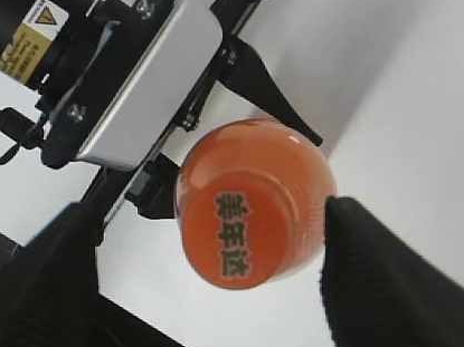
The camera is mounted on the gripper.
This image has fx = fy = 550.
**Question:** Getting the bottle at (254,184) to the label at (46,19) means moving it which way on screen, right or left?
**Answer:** Left.

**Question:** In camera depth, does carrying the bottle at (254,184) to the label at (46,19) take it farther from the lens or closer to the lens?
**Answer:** Farther.

